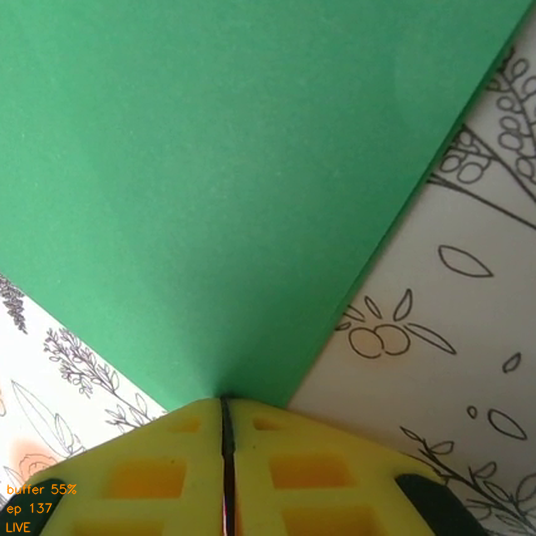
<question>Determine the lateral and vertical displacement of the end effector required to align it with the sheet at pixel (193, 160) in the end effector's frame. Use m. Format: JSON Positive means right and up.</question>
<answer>{"right_m": -0.006, "up_m": 0.050}</answer>
